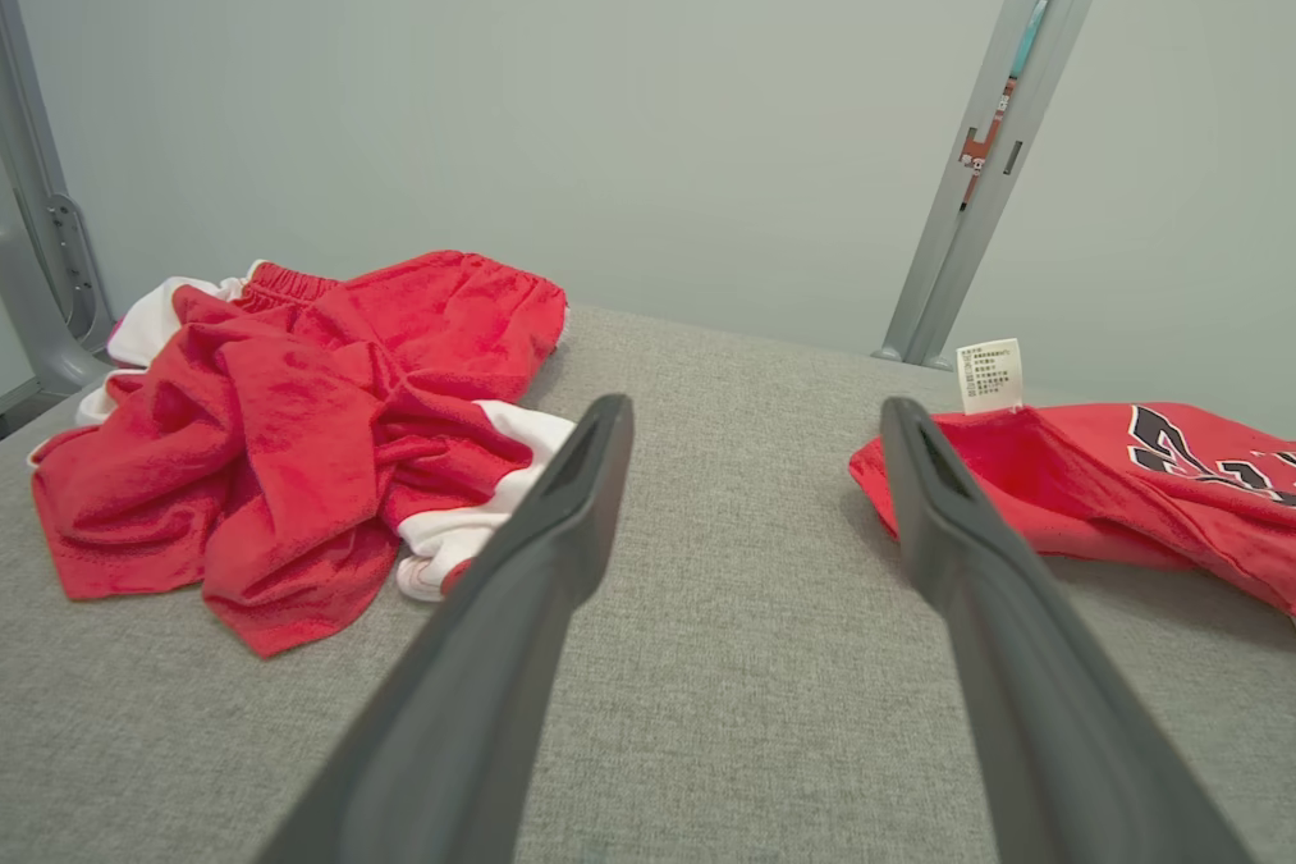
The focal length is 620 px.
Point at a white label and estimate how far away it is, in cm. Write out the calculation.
Pixel: (989, 360)
Opposite edges: (986, 343), (994, 409)
Apparent span = √((994 − 986)² + (409 − 343)²) = 66 px
Real span ≈ 2.9 cm
Depth = focal length × real span ÷ apparent span = 620 × 2.9 ÷ 66 = 27.2 cm
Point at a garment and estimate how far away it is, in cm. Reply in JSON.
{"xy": [307, 430], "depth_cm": 21.2}
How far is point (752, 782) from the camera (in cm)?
18.0
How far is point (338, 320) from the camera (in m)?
0.288
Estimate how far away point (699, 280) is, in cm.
72.3
